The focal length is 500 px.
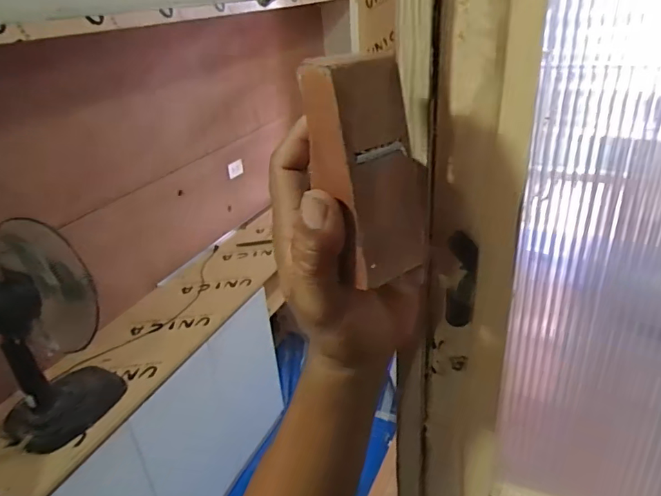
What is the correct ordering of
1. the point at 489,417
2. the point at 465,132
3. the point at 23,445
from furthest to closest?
the point at 23,445 → the point at 489,417 → the point at 465,132

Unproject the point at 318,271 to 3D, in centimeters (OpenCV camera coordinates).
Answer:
(-0.5, 1.1, 23.5)

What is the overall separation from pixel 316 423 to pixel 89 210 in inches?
73.77

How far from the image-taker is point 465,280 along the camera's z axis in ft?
1.054

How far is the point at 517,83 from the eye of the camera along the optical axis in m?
0.258

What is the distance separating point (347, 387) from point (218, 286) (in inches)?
77.75

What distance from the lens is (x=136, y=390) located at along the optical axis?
1642mm

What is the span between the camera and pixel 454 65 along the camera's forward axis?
0.266 meters

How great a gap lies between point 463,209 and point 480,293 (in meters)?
0.059

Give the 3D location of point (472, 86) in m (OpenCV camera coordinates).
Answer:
(0.076, -0.086, 0.266)

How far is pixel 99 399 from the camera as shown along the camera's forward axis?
5.090 ft

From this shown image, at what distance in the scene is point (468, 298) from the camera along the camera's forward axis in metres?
0.323

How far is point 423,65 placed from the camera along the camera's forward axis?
26.4 centimetres

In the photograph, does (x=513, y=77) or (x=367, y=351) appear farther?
(x=367, y=351)

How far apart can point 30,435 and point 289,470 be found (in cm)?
142.9

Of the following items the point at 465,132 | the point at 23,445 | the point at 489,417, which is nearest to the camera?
the point at 465,132

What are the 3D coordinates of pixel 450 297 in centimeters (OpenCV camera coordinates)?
(7.9, 3.3, 32.7)

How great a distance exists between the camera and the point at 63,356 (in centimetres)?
169.8

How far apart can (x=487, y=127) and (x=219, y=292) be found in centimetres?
203.7

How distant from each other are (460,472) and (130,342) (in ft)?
5.757

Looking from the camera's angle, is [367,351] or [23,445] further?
[23,445]

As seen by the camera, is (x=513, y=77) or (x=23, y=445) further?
(x=23, y=445)

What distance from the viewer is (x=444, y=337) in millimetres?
343
